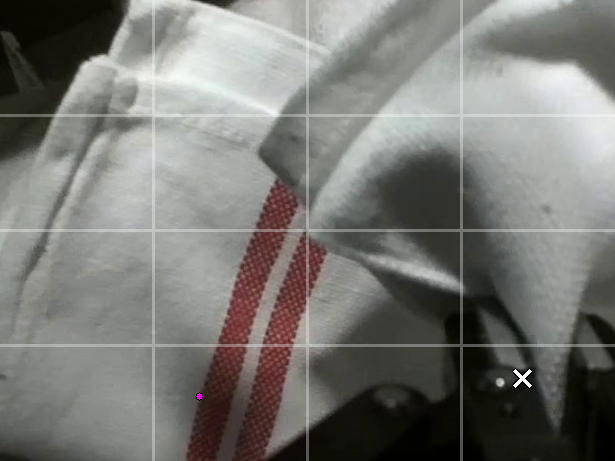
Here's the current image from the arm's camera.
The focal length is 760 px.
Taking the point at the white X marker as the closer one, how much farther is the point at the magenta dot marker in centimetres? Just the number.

9.7

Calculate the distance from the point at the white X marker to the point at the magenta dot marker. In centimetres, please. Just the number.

12.0

